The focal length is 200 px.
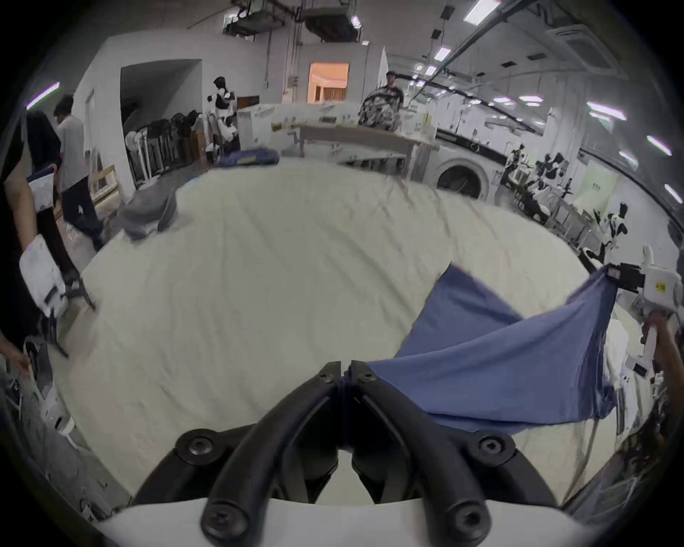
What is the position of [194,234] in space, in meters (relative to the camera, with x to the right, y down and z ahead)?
(-0.327, -0.087, 0.367)

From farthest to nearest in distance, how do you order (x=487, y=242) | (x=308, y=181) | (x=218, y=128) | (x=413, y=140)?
(x=218, y=128)
(x=413, y=140)
(x=308, y=181)
(x=487, y=242)

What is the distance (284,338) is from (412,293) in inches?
8.60

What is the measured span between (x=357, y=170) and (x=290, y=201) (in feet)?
1.43

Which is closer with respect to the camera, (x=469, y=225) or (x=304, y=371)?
(x=304, y=371)

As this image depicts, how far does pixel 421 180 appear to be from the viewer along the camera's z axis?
1.27 m

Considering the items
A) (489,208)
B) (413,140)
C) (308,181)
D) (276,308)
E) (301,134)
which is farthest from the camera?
(301,134)

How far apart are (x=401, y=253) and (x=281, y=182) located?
0.44 m

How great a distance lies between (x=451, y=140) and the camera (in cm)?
100.9

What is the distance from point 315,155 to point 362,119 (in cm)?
43.1

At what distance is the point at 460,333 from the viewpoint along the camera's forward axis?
0.930 ft

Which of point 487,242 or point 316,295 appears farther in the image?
point 487,242

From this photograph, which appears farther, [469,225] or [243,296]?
[469,225]

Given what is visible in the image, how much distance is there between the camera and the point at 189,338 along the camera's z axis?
0.735 feet

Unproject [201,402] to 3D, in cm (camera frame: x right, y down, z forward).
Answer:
(-17.0, 15.5, 17.5)

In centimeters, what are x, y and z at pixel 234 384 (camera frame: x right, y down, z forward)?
(-13.0, 13.4, 20.0)

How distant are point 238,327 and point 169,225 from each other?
14.83 inches

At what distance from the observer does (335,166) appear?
0.81m

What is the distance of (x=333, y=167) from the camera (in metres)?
0.79

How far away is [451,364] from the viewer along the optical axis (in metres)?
0.23

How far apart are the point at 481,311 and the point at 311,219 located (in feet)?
1.32

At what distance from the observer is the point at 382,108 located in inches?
37.92

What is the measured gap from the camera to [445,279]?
35.1 centimetres
